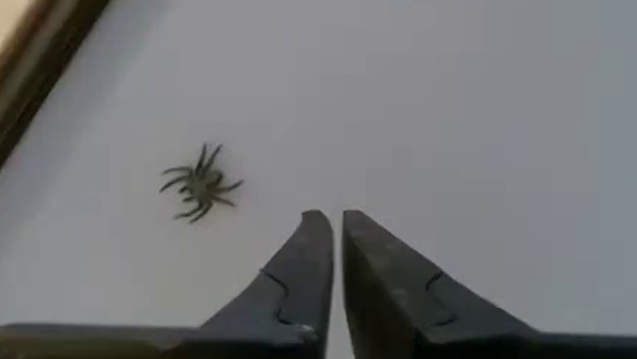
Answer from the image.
**Camera-to-grey tabletop at (x=506, y=63) range?
A) 7.0 centimetres
B) 32.5 centimetres
C) 19.5 centimetres
D) 11.7 centimetres**
C

**Which is the closer of the two, the spot at (x=545, y=22) or the spot at (x=282, y=273)?
A) the spot at (x=282, y=273)
B) the spot at (x=545, y=22)**
A

**Looking at this photo, what's the depth of the spot at (x=503, y=142)?
A) 61.9 centimetres
B) 42.0 centimetres
C) 19.4 centimetres
D) 28.6 centimetres**
C

**How far off is the spot at (x=521, y=177) from whoever took this picture?
A) 19.3 centimetres
B) 10.7 centimetres**
A

**How far are the grey tabletop at (x=506, y=63) and the spot at (x=503, y=142) from each other?
A) 3.2 centimetres
B) 1.3 centimetres
C) 2.0 centimetres
D) 0.8 centimetres**
A

**What distance is the spot at (x=477, y=156) from the camera at?
A) 12.5 centimetres
B) 30.3 centimetres
C) 19.5 centimetres**
C

